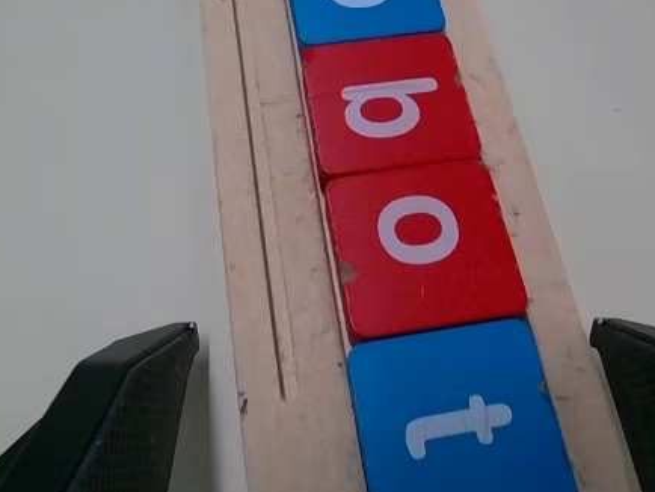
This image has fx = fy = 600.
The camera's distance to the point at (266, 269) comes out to 10.7cm.
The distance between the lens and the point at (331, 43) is 12.1cm.
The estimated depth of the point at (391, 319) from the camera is 9.5cm.
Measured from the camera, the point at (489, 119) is 11.7cm away.
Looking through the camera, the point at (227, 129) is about 12.0cm away.
